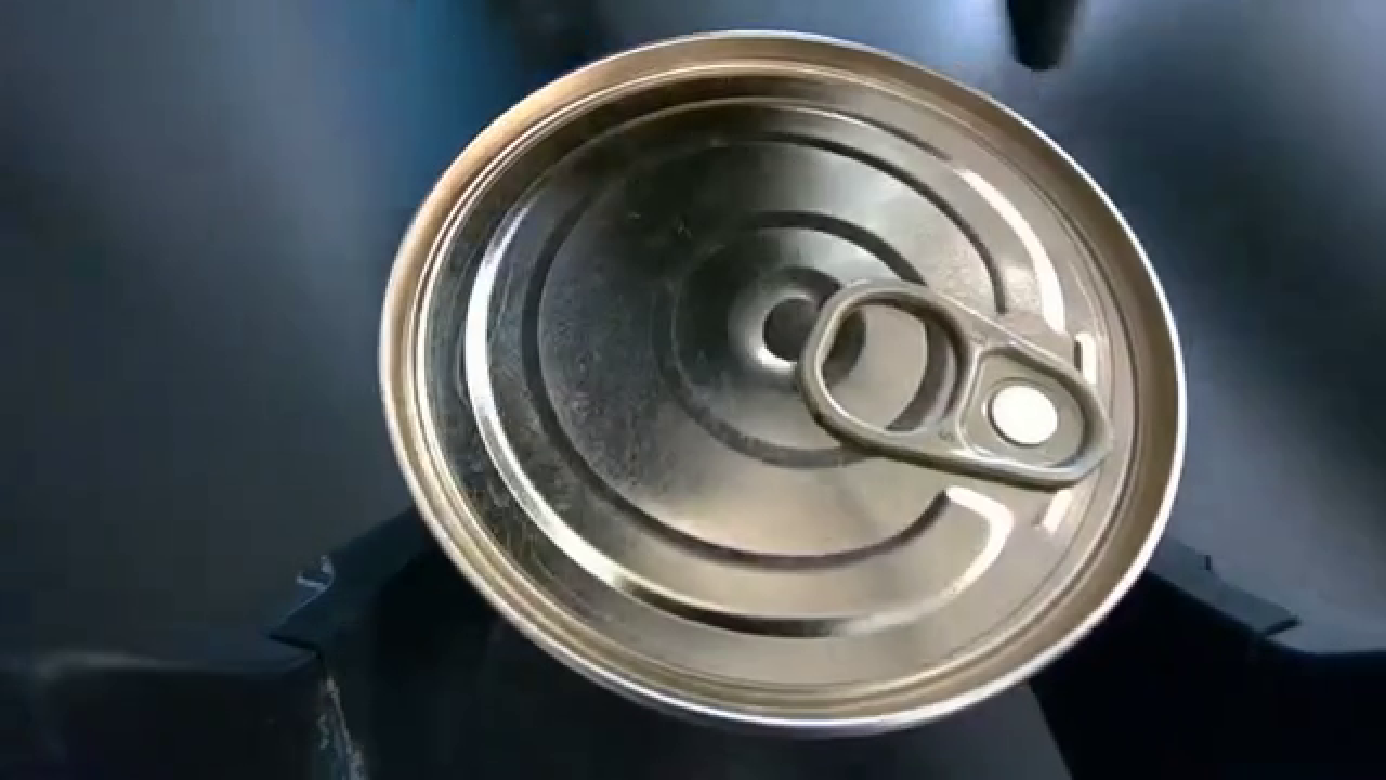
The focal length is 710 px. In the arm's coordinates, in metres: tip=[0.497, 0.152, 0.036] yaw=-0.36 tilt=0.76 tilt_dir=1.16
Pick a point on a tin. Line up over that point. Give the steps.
Tin: pixel (782, 369)
Where the gripper would land: (758, 510)
Gap right in the image ≈ -0.001 m
Gap up in the image ≈ 0.010 m
Image right, in the arm's axes = (cos(yaw), sin(yaw)) = (cos(-0.36), sin(-0.36)) = (0.936, -0.352)
Image up, in the arm's axes = (-sin(yaw), cos(yaw)) = (0.352, 0.936)
Move = gap right * image right + gap up * image up = -0.001 * (0.936, -0.352) + 0.010 * (0.352, 0.936) = (0.003, 0.010) m
Target = tip + move = (0.497, 0.152) + (0.003, 0.010) = (0.500, 0.162) m
Length of the move = sqrt(0.003^2 + 0.010^2) = 0.010 m
Lined up before moving (within 0.02 m)? 0.010 < 0.02, so yes
